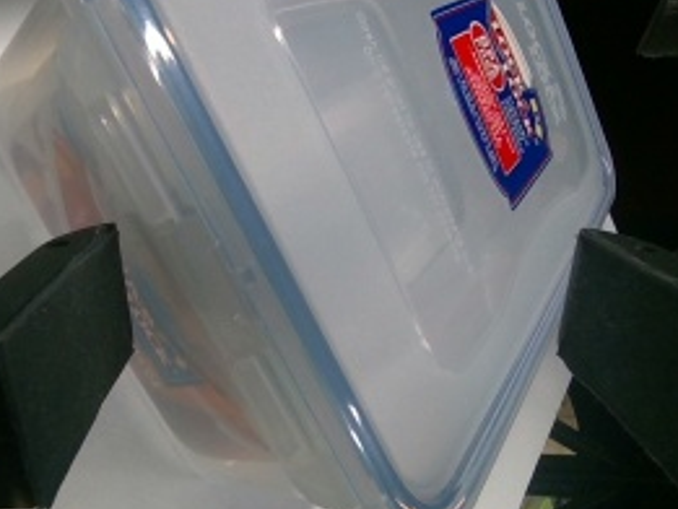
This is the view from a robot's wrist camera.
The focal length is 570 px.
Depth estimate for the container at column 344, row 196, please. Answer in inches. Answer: roughly 3.7 in
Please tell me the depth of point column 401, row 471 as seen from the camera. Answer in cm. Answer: roughly 9.4 cm
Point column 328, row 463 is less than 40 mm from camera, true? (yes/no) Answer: no
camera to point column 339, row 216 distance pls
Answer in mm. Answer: roughly 93 mm
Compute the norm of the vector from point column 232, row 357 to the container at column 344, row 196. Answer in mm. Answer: roughly 32 mm
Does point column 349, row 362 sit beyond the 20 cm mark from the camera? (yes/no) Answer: no
